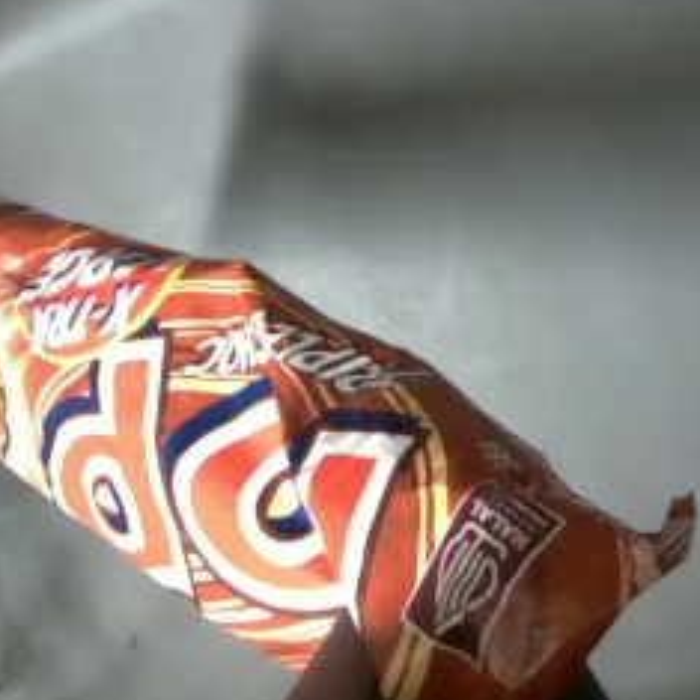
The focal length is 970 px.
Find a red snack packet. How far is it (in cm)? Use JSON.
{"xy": [248, 439], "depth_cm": 9.3}
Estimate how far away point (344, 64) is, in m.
0.22
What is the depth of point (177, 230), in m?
0.24
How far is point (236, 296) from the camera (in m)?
0.10
